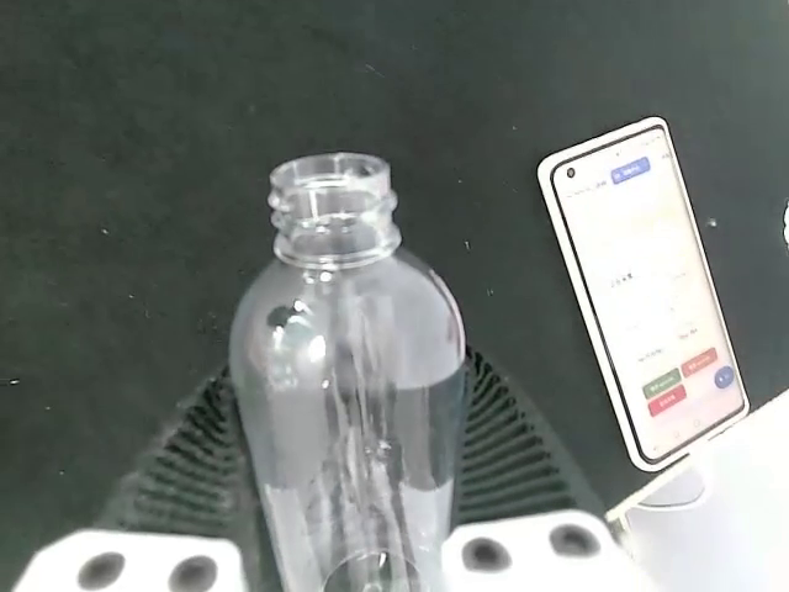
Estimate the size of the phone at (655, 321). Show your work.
Physical size: about 16.2 cm
Edges: (598, 138), (694, 442)
Apparent size = sqrt((694 - 598)^2 + (442 - 138)^2) = 319 px
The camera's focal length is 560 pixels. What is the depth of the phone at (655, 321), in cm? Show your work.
Depth = focal length * physical size / apparent size = 560 * 16.2 / 319 = 28.4 cm
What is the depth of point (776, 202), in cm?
29.9
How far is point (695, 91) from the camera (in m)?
0.28
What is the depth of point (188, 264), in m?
0.22
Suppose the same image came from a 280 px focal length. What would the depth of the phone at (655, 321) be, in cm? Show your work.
Depth = focal length * physical size / apparent size = 280 * 16.2 / 319 = 14.2 cm
